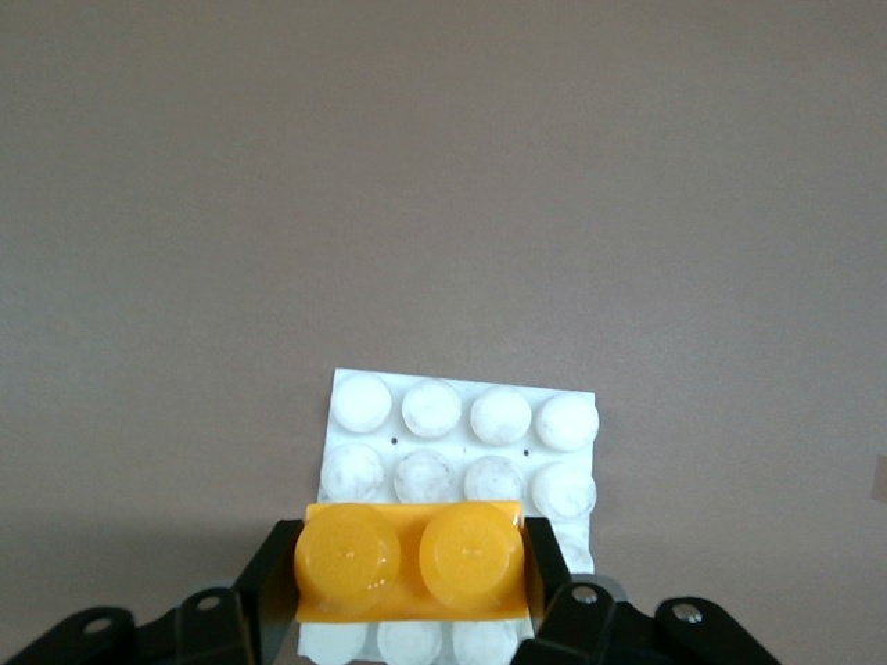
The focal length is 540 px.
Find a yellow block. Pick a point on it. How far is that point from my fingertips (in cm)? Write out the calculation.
Where the fingertips would meet: at (414, 541), depth: about 16.4 cm
Yellow block: at (374, 561), depth: about 13.6 cm
Forward = object depth - fingertip depth = 13.6 - 16.4 = -2.8 cm
Right of the fingertips: about -0.8 cm
Down from the fingertips: about -0.6 cm
Straight-line distance = sqrt(forward^2 + right^2 + down^2) = sqrt((-2.8)^2 + (-0.8)^2 + (-0.6)^2) = 3.0 cm
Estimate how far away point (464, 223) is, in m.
0.279
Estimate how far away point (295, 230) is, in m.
0.274
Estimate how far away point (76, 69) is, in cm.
28.6
